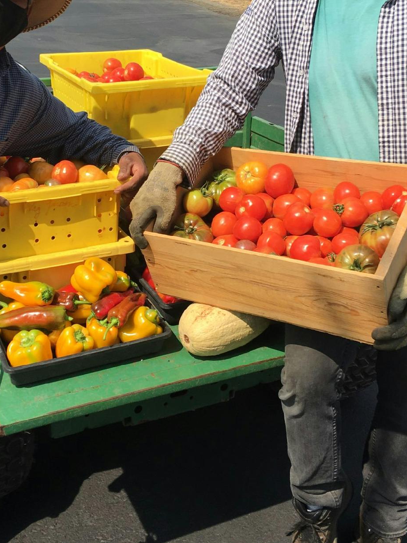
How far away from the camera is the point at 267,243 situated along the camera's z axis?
9.19ft

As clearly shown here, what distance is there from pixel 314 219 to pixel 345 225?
13 cm

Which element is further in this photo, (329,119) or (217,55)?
(217,55)

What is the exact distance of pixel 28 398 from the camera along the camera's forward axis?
2.55m

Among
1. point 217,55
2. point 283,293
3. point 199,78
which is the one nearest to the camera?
point 283,293

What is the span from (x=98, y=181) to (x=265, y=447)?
5.69 ft

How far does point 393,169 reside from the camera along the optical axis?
9.31 ft

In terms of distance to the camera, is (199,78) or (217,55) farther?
(217,55)

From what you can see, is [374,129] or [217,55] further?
[217,55]

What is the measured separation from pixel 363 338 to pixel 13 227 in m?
1.48

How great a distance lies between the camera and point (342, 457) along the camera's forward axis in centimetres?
361

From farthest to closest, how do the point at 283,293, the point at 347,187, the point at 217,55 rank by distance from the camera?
the point at 217,55
the point at 347,187
the point at 283,293

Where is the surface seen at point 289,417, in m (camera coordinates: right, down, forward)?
(0.32, 0.54, 2.71)

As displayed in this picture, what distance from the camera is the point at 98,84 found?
3924mm

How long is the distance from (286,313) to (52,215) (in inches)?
44.4

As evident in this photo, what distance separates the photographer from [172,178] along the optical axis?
2.92 metres

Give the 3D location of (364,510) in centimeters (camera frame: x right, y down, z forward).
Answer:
(67, 100, 308)

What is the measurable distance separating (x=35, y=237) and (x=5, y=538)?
1.34m

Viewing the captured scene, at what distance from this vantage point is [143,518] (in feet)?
10.9

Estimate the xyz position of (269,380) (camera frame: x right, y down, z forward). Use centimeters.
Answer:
(28, 46, 306)

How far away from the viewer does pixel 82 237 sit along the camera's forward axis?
313cm

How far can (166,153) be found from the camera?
3.02m

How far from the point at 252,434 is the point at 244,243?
1.47 meters
